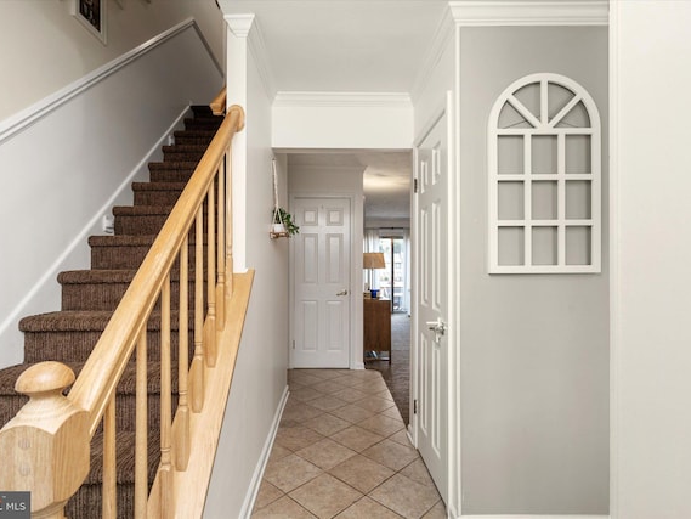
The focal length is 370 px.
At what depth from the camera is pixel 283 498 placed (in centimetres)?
188

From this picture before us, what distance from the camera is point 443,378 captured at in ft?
5.95

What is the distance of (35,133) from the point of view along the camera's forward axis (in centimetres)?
161

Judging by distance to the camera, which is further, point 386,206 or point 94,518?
point 386,206

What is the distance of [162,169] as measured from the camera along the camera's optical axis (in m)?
2.57

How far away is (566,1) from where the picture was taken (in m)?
1.60

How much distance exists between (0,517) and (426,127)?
2136 mm

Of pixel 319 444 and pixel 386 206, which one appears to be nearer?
pixel 319 444

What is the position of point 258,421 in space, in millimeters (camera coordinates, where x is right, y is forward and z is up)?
(-480, 1998, -883)

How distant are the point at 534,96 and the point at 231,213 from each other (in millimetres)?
1439

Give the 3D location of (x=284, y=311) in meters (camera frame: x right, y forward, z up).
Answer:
(-0.57, 3.41, -0.49)

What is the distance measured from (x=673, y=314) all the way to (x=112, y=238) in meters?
2.24

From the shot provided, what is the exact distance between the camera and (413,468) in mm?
2173

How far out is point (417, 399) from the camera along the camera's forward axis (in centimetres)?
239

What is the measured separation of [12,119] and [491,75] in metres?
2.02

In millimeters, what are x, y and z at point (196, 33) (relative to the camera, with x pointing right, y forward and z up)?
(-1491, 3622, 2248)

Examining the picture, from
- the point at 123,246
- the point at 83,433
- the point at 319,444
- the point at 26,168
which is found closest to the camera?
the point at 83,433

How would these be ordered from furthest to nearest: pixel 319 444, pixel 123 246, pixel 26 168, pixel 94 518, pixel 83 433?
pixel 319 444
pixel 123 246
pixel 26 168
pixel 94 518
pixel 83 433

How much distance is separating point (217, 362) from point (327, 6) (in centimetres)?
158

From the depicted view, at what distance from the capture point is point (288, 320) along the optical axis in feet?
13.1

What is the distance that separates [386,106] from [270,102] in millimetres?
789

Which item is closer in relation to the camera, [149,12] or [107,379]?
[107,379]

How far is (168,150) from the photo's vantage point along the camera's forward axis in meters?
2.79
